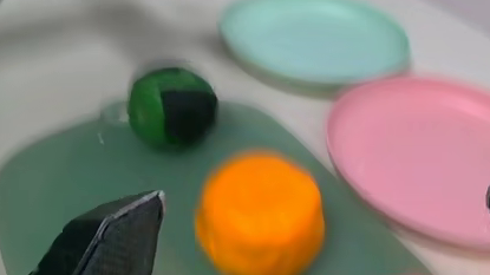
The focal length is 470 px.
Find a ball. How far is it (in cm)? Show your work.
Pixel: (172, 105)
Endpoints: (128, 107), (217, 107)
Span in pixels = 217 - 128 = 89 px
Actual span ≈ 6.0 cm
Distance = focal length * actual span / span in pixels = 470 * 6.0 / 89 = 31.7 cm
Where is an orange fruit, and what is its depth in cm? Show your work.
Pixel: (259, 222)
Endpoints: (204, 190), (317, 253)
Span in pixels = sqrt((317 - 204)^2 + (253 - 190)^2) = 129 px
Actual span ≈ 6.6 cm
Distance = focal length * actual span / span in pixels = 470 * 6.6 / 129 = 24.0 cm
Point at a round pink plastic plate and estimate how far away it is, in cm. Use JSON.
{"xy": [422, 145], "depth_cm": 37.7}
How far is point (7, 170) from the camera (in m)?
0.312
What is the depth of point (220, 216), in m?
0.231
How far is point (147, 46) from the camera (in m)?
0.451
